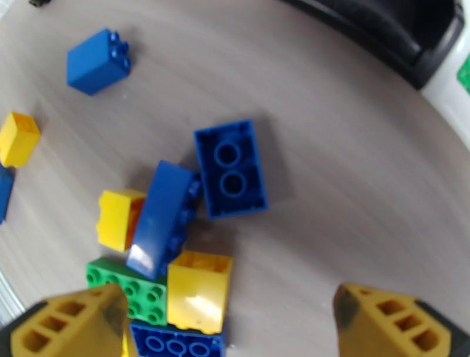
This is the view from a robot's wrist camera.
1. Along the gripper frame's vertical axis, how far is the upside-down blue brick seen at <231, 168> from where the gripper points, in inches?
Shift 1.1 inches up to line up.
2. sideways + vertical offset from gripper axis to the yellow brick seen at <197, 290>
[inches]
Move 0.8 inches left and 0.9 inches down.
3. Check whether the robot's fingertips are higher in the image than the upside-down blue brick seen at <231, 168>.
No.
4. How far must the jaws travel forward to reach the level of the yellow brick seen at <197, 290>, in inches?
0.9 inches or so.
